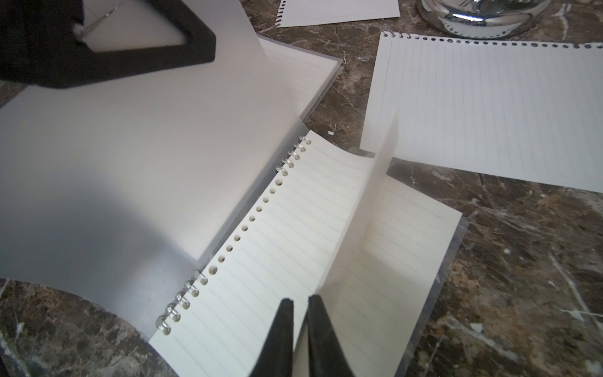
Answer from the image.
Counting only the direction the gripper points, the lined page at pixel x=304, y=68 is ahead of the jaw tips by 9.0 in.
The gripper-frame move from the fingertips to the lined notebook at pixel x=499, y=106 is 7.7 in right, 2.4 in up and 6.2 in forward.
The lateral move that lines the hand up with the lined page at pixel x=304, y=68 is 0.1 in right.
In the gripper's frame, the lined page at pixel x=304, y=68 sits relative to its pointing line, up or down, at 3.7 in up.
